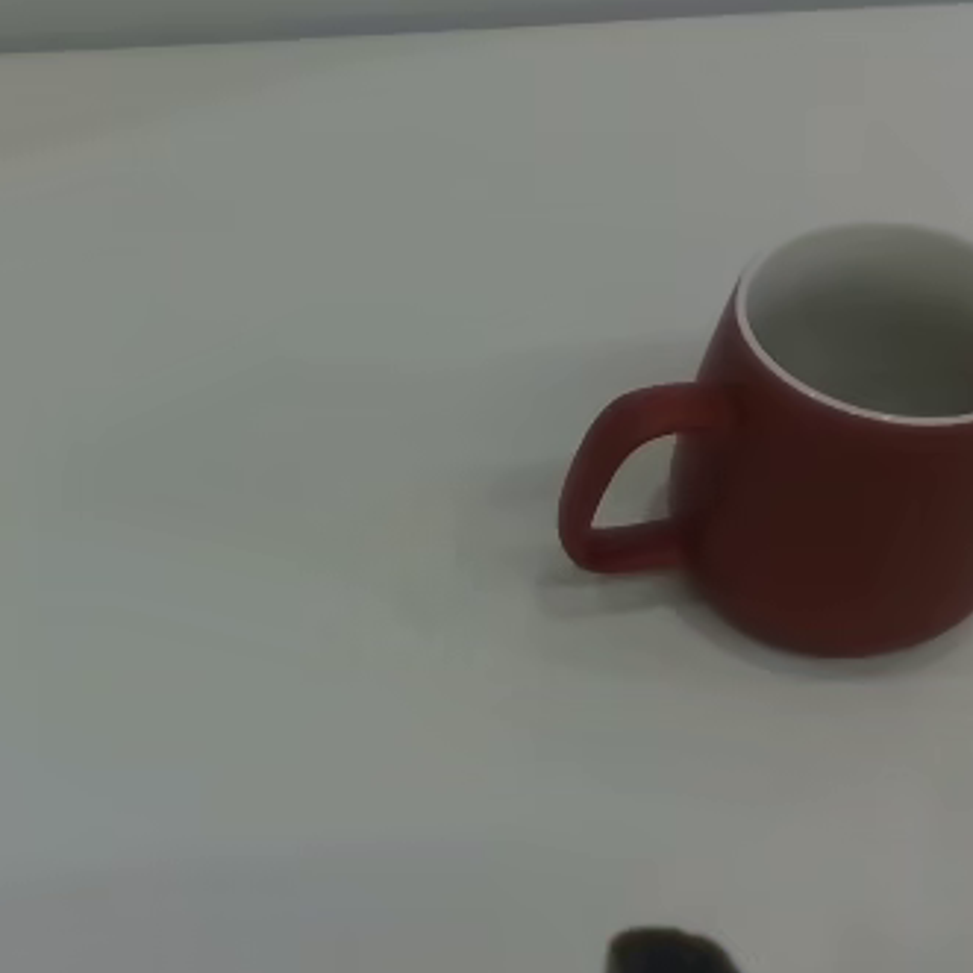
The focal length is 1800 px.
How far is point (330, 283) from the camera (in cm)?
59.9
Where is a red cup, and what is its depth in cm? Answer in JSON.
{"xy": [859, 424], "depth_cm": 42.9}
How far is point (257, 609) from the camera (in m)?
0.51
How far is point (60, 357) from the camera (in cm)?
57.5
